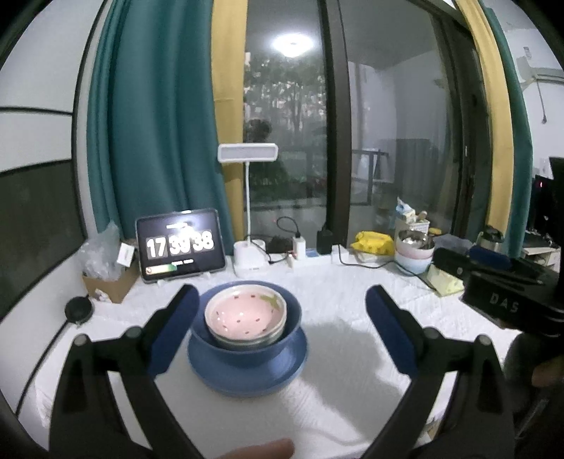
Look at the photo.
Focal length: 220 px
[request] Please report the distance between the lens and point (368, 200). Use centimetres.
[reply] Close to 82.8 centimetres.
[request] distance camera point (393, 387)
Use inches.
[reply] 9.1 inches.
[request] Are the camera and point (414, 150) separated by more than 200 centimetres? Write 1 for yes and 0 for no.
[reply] 0
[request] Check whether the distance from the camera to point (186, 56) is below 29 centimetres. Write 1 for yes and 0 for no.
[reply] 0
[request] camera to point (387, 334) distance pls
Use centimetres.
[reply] Close to 8.2 centimetres.
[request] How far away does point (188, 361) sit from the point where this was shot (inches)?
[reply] About 11.5 inches.
